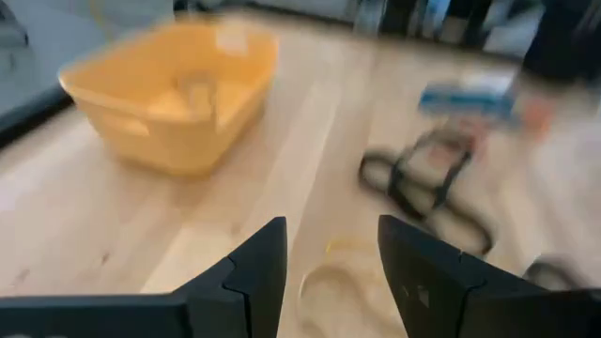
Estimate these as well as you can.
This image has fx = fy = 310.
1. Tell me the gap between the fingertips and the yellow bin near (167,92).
34.9 centimetres
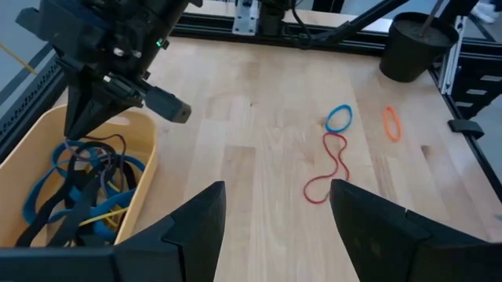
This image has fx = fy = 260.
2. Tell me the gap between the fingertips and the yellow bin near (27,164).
33.1 centimetres
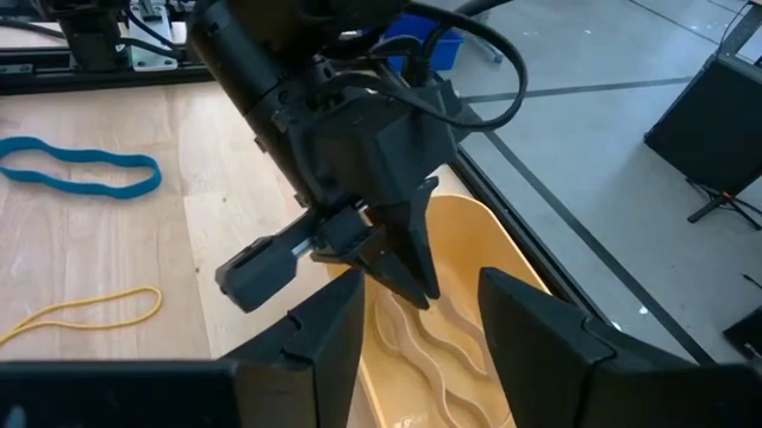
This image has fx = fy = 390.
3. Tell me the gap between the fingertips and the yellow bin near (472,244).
23.5 centimetres
